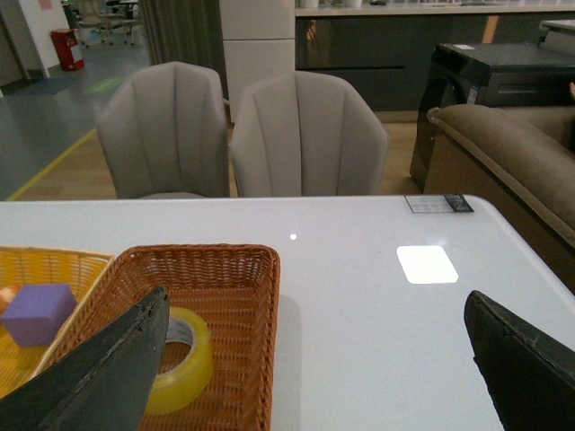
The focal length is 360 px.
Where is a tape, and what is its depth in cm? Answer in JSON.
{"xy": [184, 364], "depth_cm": 37.5}
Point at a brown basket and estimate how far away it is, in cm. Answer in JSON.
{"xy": [225, 270], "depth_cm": 53.7}
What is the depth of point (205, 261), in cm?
53.2
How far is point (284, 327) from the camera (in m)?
0.50
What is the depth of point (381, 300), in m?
0.56
